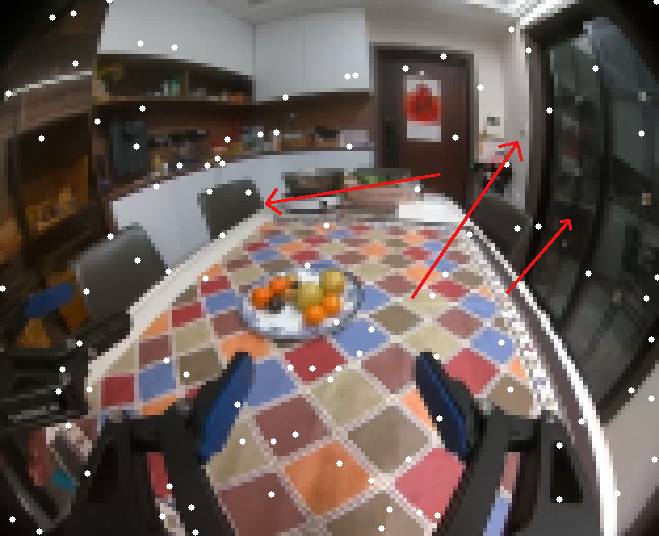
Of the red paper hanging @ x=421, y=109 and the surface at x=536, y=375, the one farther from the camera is the red paper hanging @ x=421, y=109.
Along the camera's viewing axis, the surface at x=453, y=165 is 82.8 inches out.
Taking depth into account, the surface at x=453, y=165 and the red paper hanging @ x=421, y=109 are 24.9 inches apart.
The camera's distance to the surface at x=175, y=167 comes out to 52.0 inches.
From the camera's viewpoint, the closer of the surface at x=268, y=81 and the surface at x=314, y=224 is the surface at x=314, y=224.
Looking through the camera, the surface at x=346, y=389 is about 11.4 inches away.
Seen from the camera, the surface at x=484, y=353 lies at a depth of 12.5 inches.
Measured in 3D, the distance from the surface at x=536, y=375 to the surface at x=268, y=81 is 96.7 inches.
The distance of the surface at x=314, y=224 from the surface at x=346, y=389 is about 25.1 inches.
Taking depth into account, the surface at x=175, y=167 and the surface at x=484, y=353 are 72.6 inches apart.
